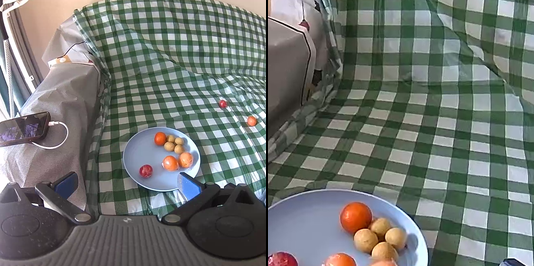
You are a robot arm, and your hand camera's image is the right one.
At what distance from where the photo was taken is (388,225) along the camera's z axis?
0.42 m

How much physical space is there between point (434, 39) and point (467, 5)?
0.10 metres

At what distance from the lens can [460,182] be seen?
536 millimetres

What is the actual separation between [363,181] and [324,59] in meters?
0.30

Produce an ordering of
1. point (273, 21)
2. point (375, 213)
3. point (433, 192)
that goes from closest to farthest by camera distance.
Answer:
point (375, 213) < point (433, 192) < point (273, 21)

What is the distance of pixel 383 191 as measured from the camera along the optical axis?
486 mm

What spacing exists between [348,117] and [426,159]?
0.17 metres

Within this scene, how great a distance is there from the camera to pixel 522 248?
425mm

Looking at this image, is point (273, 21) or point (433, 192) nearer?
point (433, 192)

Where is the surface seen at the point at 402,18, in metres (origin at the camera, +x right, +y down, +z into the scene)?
(0.004, -0.231, 0.737)

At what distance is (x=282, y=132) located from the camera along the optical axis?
22.22 inches

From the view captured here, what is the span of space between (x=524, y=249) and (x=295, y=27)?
519mm

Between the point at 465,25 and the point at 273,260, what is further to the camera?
the point at 465,25

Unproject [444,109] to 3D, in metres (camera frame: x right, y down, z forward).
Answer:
(0.080, -0.044, 0.695)

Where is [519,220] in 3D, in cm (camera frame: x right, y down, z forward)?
(15.7, 11.2, 46.9)

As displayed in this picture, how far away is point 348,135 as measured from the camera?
614 millimetres

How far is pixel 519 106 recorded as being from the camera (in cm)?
65.4

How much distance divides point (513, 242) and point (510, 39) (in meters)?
0.42

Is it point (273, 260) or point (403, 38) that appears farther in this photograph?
point (403, 38)

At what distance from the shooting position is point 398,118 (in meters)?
0.67

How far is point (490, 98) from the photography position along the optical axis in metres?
0.68

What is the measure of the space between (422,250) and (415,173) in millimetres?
173

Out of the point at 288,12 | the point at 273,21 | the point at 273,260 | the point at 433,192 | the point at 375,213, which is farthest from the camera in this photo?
the point at 288,12
